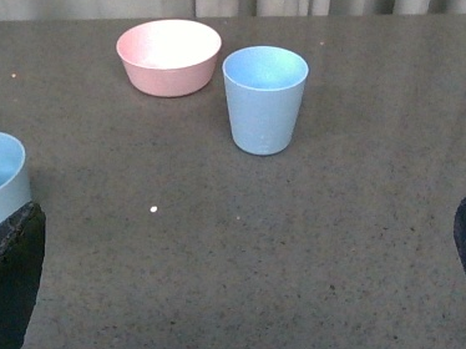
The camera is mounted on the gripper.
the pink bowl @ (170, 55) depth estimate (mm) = 630
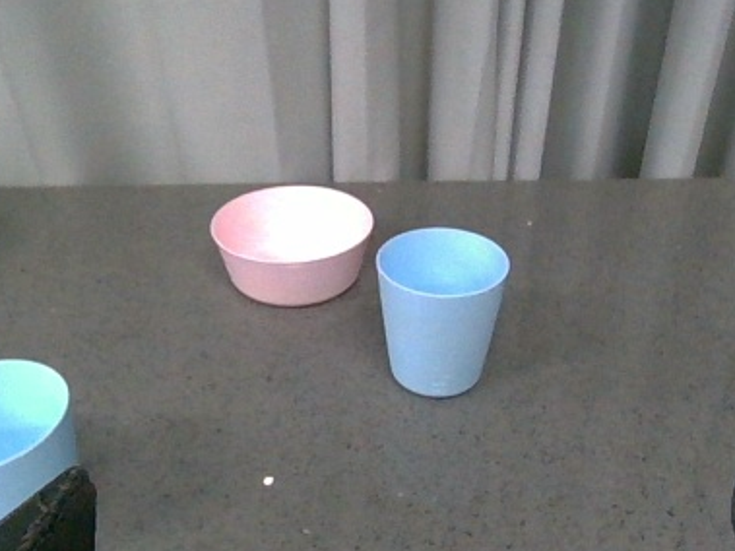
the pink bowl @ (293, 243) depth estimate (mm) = 629
